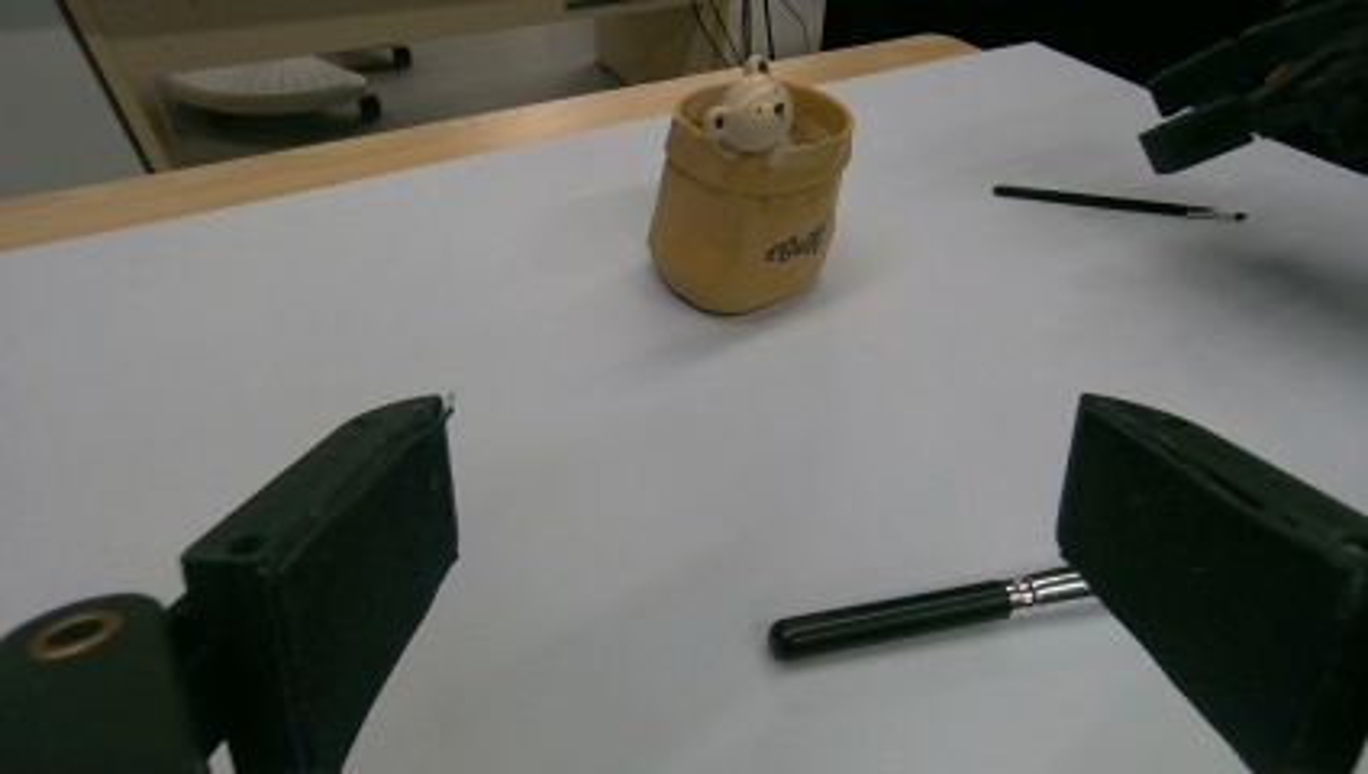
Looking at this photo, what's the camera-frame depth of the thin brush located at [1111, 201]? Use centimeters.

41.3

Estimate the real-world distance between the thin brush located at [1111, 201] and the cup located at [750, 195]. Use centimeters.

27.1

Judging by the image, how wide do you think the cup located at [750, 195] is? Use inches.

2.9

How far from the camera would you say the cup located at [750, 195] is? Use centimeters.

27.2

